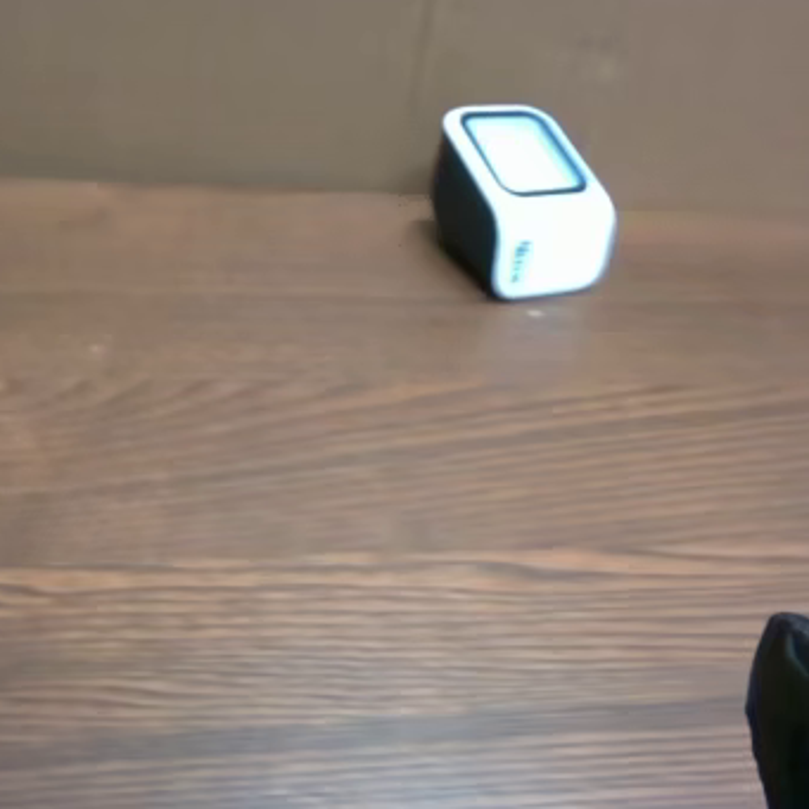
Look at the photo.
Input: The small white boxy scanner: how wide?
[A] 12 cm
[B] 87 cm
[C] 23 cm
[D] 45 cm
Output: A
